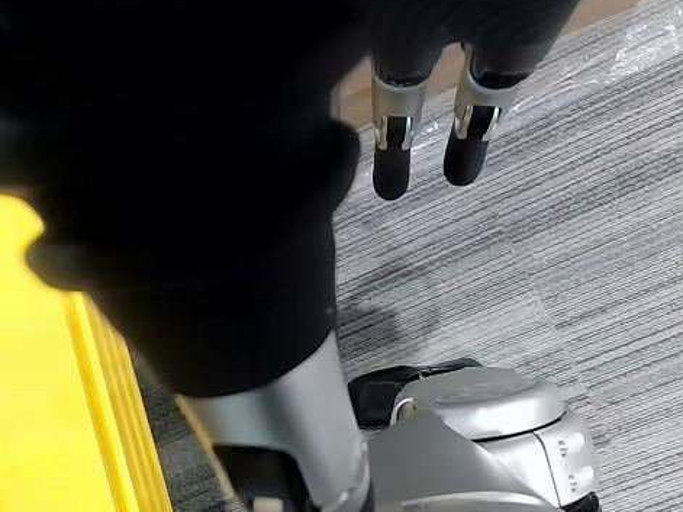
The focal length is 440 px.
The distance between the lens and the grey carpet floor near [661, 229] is 552 millimeters.
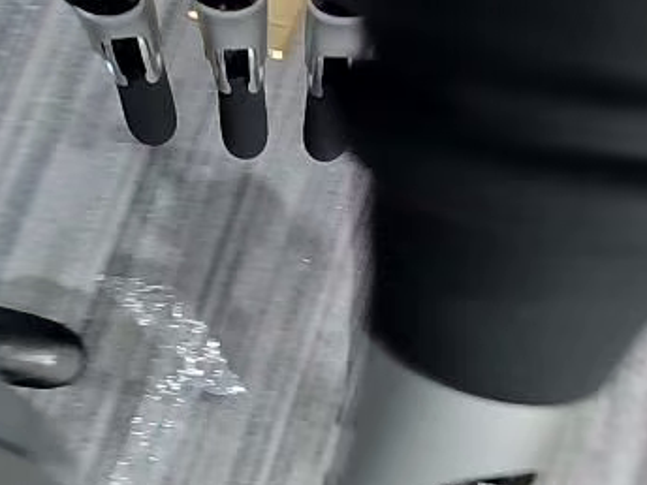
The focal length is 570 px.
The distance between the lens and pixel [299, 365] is 625 millimeters.
